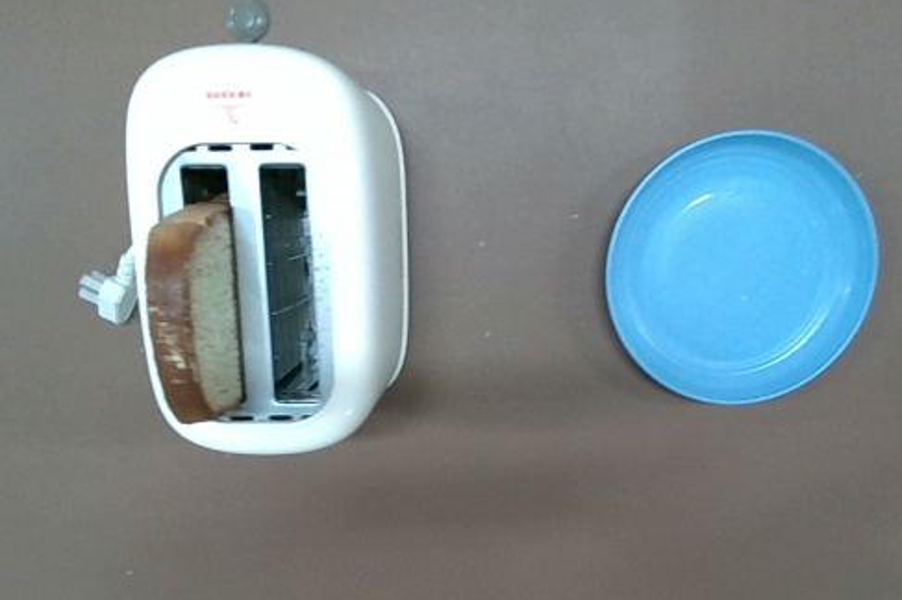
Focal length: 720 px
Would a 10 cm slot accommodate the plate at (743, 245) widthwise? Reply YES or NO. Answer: NO
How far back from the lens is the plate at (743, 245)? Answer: 53.4 cm or so.
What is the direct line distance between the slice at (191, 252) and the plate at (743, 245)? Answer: Around 39.0 cm, point to point.
